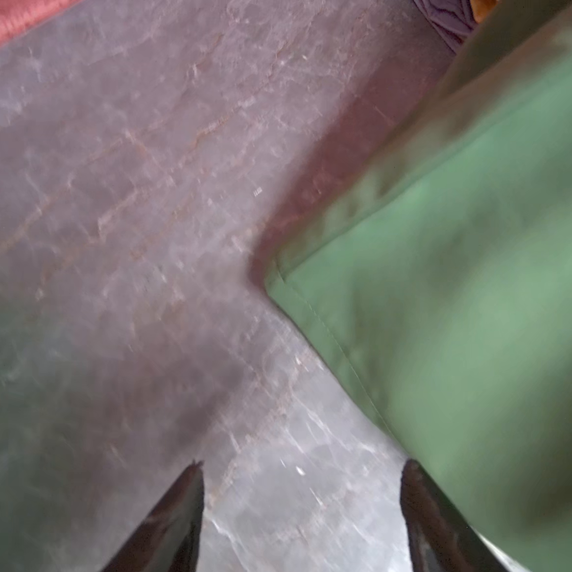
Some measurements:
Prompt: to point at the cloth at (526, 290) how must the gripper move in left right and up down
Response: Right: 3 inches and up: 1 inch

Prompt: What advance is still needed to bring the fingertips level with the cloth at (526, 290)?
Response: 2 inches

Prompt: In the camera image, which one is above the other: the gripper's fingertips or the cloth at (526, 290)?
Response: The cloth at (526, 290)

